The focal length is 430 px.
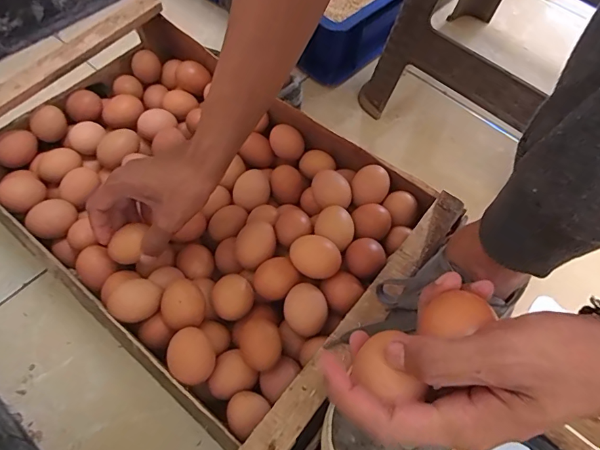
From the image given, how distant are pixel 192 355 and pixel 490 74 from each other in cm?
50.4

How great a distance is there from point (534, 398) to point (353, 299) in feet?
0.809

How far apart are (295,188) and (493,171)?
14.95 inches

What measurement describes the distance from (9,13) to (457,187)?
2.670 ft

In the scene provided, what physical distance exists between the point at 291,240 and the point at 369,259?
84mm

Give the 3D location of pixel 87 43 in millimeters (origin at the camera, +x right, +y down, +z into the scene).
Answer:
(-264, -226, 531)

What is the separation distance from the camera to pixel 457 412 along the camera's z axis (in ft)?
0.650

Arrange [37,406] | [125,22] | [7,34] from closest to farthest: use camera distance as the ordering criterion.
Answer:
[37,406], [125,22], [7,34]

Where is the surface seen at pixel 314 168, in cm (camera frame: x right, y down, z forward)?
(1.8, -7.3, 55.0)

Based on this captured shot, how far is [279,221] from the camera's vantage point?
468 millimetres

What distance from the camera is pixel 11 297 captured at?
1.793ft

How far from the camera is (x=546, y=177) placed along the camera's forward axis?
8.98 inches

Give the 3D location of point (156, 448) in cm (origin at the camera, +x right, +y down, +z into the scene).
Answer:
(-16.0, 25.0, 47.7)

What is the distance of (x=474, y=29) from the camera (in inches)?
34.29

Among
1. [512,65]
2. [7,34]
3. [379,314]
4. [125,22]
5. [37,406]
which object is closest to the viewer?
[379,314]

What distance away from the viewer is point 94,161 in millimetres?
562

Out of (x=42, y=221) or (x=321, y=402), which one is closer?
(x=321, y=402)

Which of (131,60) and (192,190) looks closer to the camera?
(192,190)

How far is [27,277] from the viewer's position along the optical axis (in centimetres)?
55.8

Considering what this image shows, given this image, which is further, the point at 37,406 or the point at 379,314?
the point at 37,406

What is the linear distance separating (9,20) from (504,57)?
2.976 ft

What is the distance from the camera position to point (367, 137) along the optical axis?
2.644ft

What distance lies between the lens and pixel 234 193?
20.65 inches
